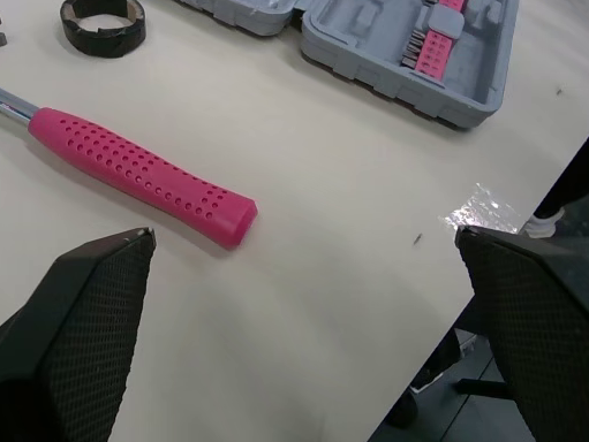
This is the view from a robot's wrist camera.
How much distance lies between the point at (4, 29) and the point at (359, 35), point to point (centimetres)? 19.2 centimeters
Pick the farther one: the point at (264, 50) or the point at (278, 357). the point at (264, 50)
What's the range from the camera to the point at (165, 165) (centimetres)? 18.4 centimeters
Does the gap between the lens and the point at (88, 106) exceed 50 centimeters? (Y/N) N
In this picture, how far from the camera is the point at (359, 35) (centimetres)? 26.4 centimeters
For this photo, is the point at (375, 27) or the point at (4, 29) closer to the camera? the point at (4, 29)
